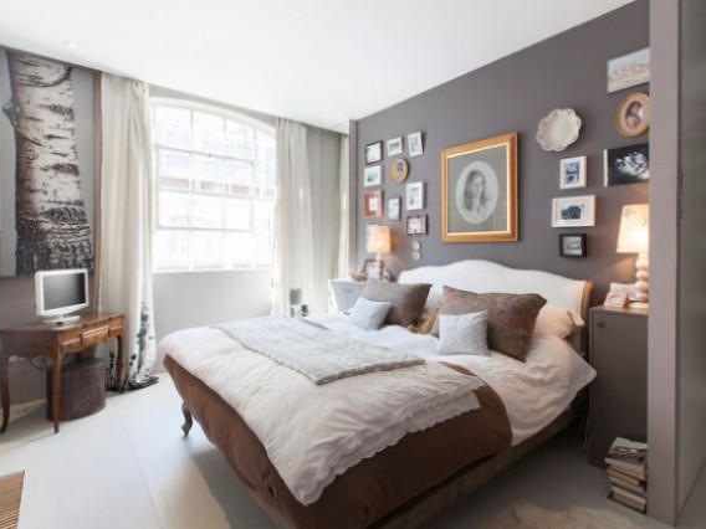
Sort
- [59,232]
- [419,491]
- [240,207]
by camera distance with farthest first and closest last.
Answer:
[240,207] > [59,232] > [419,491]

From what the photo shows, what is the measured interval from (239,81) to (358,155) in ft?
5.21

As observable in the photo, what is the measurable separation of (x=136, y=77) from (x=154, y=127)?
49 cm

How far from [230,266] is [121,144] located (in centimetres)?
162

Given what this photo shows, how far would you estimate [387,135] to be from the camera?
4174 mm

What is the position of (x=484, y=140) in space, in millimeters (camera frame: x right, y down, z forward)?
(1123, -1063, 3223)

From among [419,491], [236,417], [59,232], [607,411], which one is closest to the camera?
[419,491]

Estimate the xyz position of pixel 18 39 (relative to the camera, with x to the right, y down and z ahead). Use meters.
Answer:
(-2.56, -1.72, 2.81)

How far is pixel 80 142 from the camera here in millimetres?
3290

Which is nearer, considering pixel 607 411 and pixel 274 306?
pixel 607 411

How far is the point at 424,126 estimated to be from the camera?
148 inches

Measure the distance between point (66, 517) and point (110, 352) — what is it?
6.20ft

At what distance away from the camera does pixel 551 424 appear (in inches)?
85.8

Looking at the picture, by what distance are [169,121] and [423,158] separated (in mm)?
2670

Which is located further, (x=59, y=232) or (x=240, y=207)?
(x=240, y=207)

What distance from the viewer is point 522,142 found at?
300cm

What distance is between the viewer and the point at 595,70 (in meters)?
2.61

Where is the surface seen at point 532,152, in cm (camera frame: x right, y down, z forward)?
(141, -88, 295)

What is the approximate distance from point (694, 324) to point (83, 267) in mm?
4390

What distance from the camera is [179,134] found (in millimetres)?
3940

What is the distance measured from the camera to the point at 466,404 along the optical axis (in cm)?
162

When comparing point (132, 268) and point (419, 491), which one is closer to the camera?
point (419, 491)

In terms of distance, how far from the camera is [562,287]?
8.69 feet
